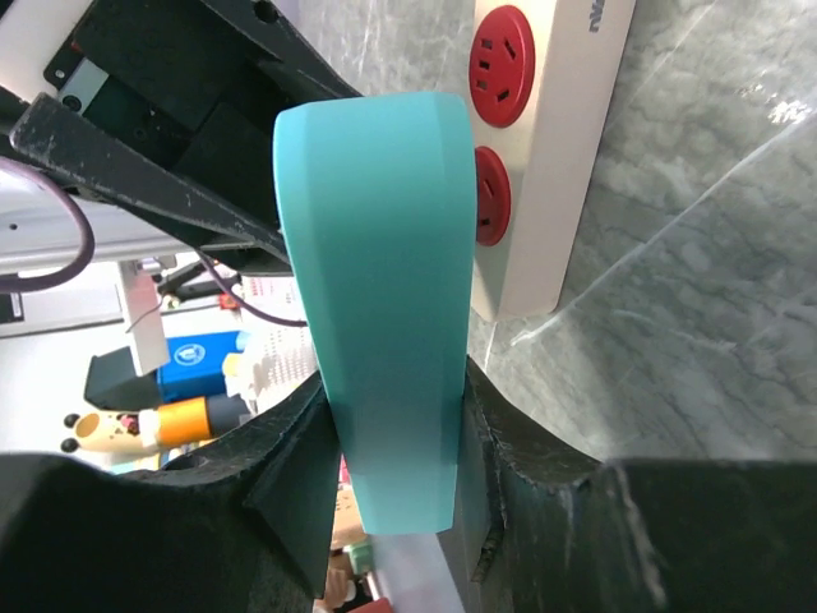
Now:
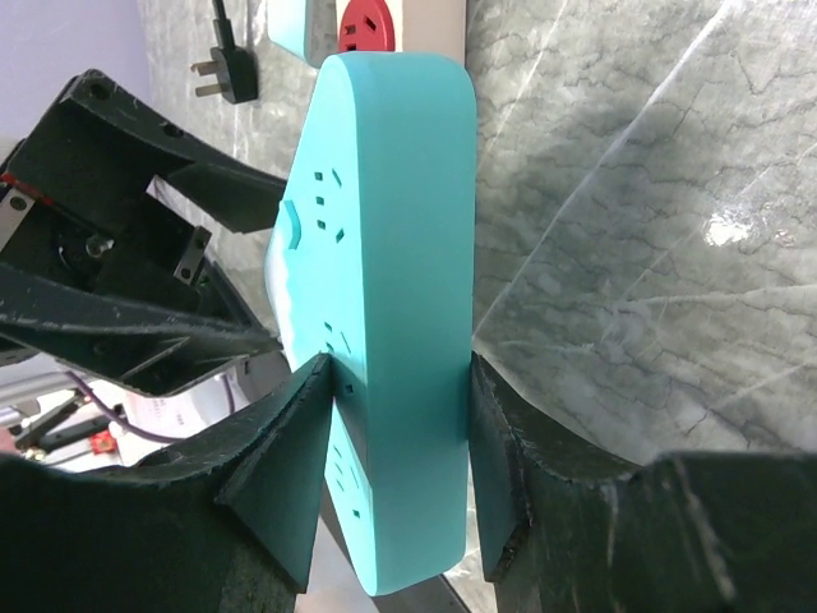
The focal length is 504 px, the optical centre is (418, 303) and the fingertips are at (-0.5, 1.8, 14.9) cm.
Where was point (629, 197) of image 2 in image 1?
out of view
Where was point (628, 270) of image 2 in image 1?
[814, 265]
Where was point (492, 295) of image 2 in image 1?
[617, 253]
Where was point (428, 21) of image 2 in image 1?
out of view
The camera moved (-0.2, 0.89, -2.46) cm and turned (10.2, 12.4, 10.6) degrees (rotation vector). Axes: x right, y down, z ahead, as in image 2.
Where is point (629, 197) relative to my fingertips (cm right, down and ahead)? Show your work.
Match in image 1: out of view, so can't triangulate
Estimated depth ≈ 14.7 cm
Right of the camera = (x - centre x) · depth / focal length = (629 - 418) · 14.7 / 504 = 6.2 cm
Down from the camera = (y - centre y) · depth / focal length = (197 - 303) · 14.7 / 504 = -3.1 cm
Offset = (right, down, depth) - fingertips = (6.2, -3.1, 14.7) - (-0.5, 1.8, 14.9) = (6.7, -4.9, -0.2) cm
Between the fingers? no
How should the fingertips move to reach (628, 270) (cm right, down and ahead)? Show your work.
Match in image 1: (814, 265)
Lens distortion: small
Corrected for the turn = (814, 265) rotated by (-10.2, -12.4, -10.6) degrees = (655, 300)
Disparity in y = 300 - 270 = 30 px
Pixels from centre = 300 - 303 = -3 px
Depth = (focal length · move down - pixels from centre · move ahead) / disparity = (504 · 0.89 - (-3) · (-2.46)) / 30 = (448.56 - 7.38) / 30 = 441.18 / 30 = 14.7 cm
Right of the camera = (x - centre x) · depth / focal length = (628 - 418) · 14.7 / 504 = 6.1 cm
Down from the camera = (y - centre y) · depth / focal length = (270 - 303) · 14.7 / 504 = -1.0 cm
Offset = (right, down, depth) - fingertips = (6.1, -1.0, 14.7) - (-0.5, 1.8, 14.9) = (6.6, -2.8, -0.2) cm
Between the fingers? no
